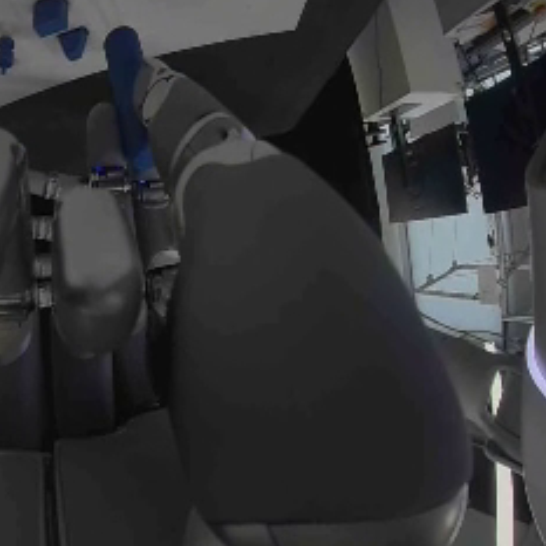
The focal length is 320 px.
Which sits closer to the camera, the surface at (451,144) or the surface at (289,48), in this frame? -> the surface at (289,48)
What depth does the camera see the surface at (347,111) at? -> 4.8 feet
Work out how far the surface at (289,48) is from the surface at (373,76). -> 4.9 feet
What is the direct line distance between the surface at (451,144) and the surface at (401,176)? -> 1.2 feet
